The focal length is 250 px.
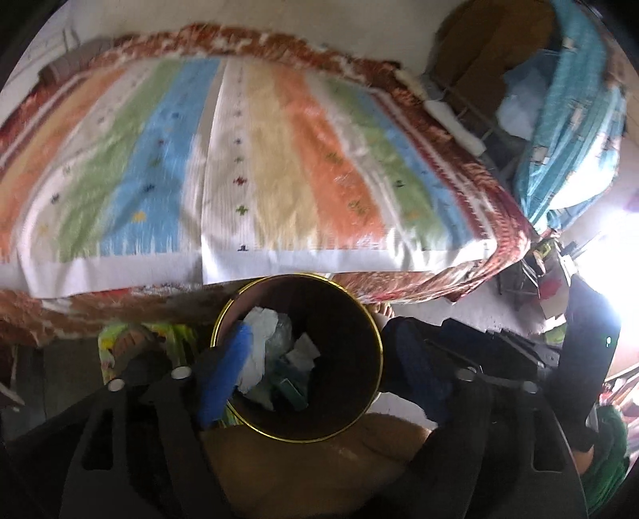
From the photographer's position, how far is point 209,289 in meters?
0.316

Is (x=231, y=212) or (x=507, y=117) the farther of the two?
(x=507, y=117)

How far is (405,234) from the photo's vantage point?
44.7cm

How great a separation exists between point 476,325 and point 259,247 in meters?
1.428

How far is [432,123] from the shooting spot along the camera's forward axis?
0.921 meters

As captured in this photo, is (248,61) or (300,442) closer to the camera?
(300,442)

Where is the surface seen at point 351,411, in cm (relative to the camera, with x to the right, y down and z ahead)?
(4.2, 21.7, 31.4)

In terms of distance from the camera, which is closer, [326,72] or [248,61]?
[248,61]

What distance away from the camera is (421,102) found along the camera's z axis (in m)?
1.008

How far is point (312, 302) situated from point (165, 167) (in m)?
0.341

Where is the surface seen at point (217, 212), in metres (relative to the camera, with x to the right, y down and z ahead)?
(-0.140, -0.069, 0.300)

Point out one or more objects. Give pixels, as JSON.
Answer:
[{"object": "turquoise cloth", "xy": [575, 119]}]

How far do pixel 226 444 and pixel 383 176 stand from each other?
0.588 m

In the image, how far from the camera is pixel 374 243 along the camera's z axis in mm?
399

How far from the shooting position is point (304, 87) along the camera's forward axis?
643mm

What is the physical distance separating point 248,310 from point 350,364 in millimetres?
199

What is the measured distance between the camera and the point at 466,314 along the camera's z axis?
125.0 cm

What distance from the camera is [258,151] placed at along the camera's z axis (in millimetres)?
395
